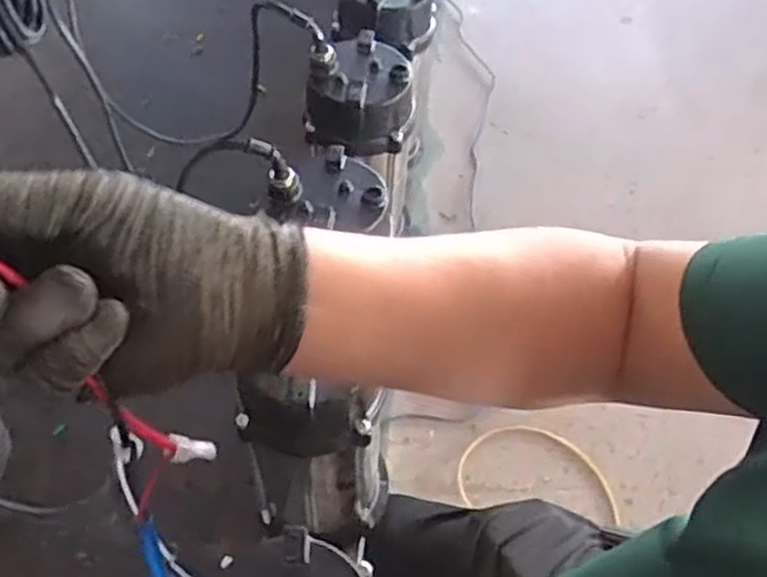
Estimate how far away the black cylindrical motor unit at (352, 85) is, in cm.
84.0
